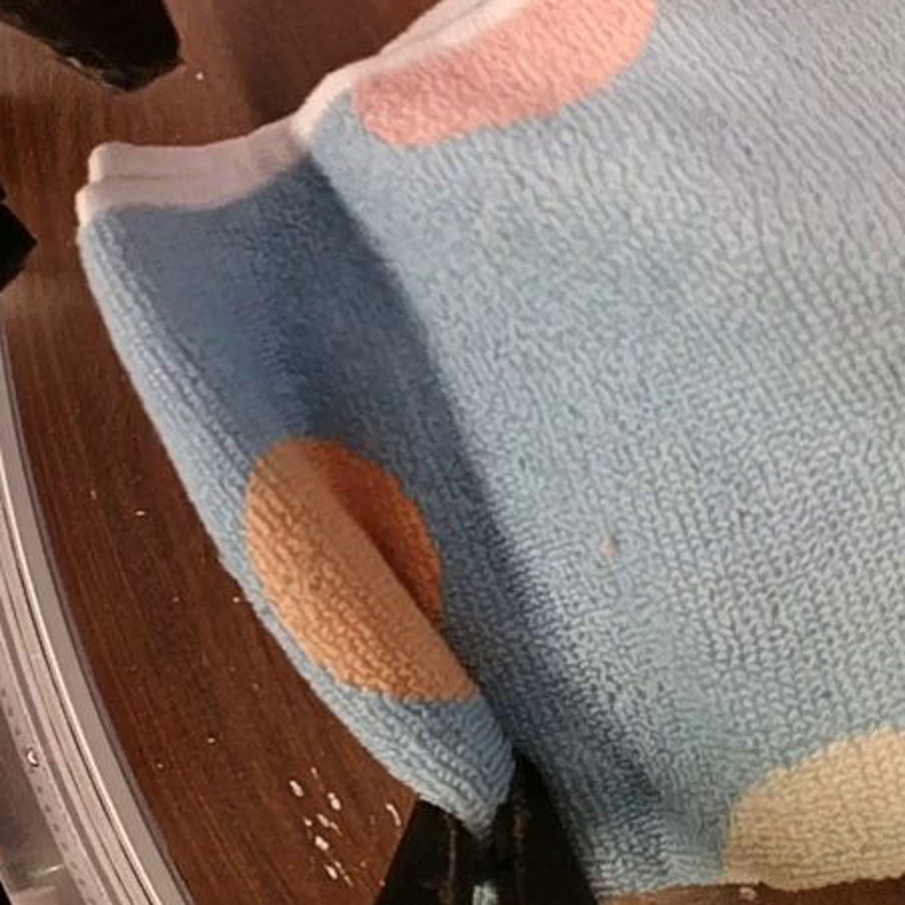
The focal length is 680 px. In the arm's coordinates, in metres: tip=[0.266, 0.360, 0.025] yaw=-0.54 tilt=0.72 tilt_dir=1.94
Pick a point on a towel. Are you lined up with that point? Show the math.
Towel: pixel (619, 378)
Where the gripper would land if lowered vertically: (486, 787)
Gap right in the image ≈ 0.022 m
Gap up in the image ≈ 0.060 m
Image right, in the arm's axes = (cos(yaw), sin(yaw)) = (cos(-0.54), sin(-0.54)) = (0.858, -0.514)
Image up, in the arm's axes = (-sin(yaw), cos(yaw)) = (0.514, 0.858)
Move = gap right × image right + gap up × image up = 0.022 × (0.858, -0.514) + 0.060 × (0.514, 0.858) = (0.050, 0.040) m
Goal = tip + move = (0.266, 0.360) + (0.050, 0.040) = (0.316, 0.400) m
Length of the move = √(0.050² + 0.040²) = 0.064 m
Lined up (within 0.02 m)? 0.064 ≥ 0.02, so no
